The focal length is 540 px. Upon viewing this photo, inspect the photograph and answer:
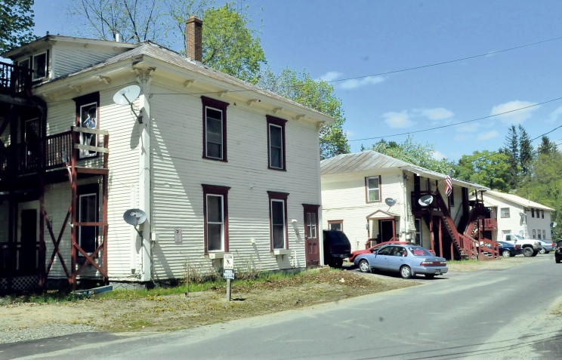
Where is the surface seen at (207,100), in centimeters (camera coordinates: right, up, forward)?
(-263, 283, 1941)

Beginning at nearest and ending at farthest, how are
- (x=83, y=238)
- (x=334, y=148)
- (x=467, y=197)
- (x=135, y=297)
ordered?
(x=135, y=297), (x=83, y=238), (x=467, y=197), (x=334, y=148)

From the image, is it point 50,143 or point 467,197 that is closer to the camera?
point 50,143

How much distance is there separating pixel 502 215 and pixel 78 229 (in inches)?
2153

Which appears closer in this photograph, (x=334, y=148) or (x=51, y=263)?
(x=51, y=263)

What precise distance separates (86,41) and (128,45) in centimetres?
184

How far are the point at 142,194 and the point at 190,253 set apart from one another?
2.82m

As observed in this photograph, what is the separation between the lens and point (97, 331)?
11031 millimetres

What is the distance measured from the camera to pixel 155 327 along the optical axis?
1161cm

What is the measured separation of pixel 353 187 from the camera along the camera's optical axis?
36.5 meters

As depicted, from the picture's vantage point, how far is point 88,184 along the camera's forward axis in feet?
59.5

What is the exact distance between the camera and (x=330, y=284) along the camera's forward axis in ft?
64.3

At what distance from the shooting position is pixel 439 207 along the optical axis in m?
36.7

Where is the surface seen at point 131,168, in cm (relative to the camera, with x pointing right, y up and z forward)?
(-470, 36, 1703)

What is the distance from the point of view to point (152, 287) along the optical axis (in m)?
16.5

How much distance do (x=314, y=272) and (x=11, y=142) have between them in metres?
12.7

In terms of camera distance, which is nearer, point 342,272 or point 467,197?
point 342,272

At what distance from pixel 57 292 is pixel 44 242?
238 cm

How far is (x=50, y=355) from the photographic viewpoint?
8.69 metres

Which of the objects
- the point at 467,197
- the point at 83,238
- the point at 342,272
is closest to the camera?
the point at 83,238

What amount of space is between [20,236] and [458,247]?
27.1 meters

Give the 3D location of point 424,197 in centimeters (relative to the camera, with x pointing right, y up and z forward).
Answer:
(889, -108, 3375)

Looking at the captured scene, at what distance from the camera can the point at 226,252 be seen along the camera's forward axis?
63.6ft
